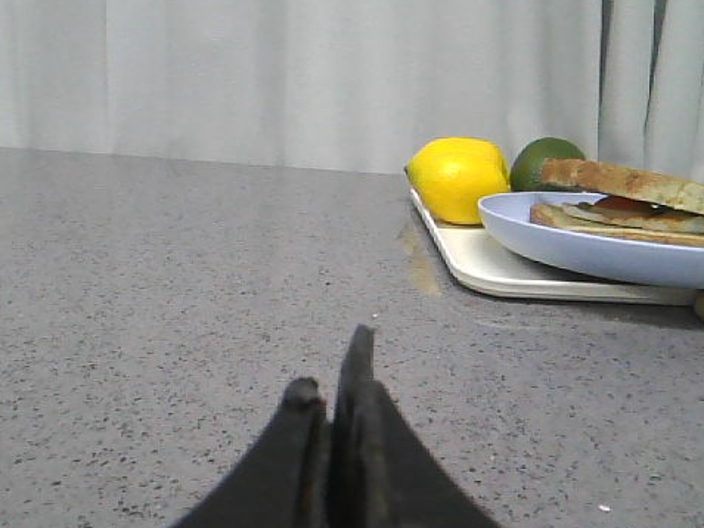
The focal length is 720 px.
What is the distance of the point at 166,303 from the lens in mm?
416

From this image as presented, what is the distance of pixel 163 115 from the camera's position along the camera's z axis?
756mm

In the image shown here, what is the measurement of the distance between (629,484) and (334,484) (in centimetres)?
21.6

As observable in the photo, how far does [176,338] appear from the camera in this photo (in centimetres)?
37.4

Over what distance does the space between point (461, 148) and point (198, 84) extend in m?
0.293

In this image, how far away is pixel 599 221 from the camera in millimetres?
515

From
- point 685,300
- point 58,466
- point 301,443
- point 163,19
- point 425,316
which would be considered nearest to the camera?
point 301,443

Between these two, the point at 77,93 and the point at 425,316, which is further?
the point at 77,93

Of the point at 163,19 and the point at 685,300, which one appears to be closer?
the point at 685,300

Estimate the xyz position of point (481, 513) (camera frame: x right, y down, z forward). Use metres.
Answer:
(0.013, 0.026, 0.076)

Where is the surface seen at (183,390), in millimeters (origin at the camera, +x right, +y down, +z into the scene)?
(-76, 57, 325)

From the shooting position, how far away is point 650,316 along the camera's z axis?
449 mm

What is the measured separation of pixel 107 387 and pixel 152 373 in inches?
0.87

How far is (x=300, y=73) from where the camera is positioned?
749 millimetres

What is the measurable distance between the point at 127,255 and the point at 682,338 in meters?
0.350

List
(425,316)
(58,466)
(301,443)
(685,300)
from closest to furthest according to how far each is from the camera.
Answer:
(301,443)
(58,466)
(425,316)
(685,300)

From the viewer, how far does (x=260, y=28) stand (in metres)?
0.731

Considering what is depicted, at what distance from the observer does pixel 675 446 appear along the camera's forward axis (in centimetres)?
30.9

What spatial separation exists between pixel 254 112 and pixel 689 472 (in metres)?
0.579

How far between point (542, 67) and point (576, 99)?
0.161 ft

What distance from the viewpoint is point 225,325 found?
0.392 metres

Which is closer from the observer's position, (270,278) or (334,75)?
(270,278)

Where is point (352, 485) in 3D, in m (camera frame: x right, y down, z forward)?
(0.000, 0.028, 0.090)
